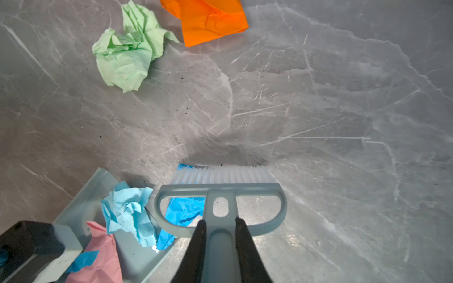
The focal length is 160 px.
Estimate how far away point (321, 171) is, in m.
0.180
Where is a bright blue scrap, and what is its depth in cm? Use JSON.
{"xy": [182, 212], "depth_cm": 19.0}
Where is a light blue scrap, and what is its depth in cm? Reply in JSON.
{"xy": [127, 212], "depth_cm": 18.6}
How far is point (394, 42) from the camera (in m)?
0.179
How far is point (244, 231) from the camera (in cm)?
7.3
